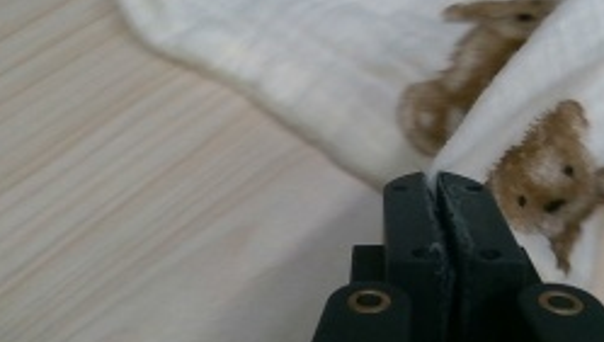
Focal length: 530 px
[request] Where along the depth axis is the cloth at x=602, y=40, counting from the camera?
[reply] 13cm
[request] If I'm looking through this camera, how far away is the point at x=510, y=35?
[reply] 16cm
[request] Please report the distance between the lens and the point at x=588, y=306.
[reply] 7cm
[request] depth from camera for the point at x=202, y=61
[reply] 18cm
[request] Need depth of the point at x=37, y=3 from the camera.
[reply] 20cm
[request] Seen from the camera, which is farther off, the point at x=593, y=13 or the point at x=352, y=47?
[reply] the point at x=352, y=47
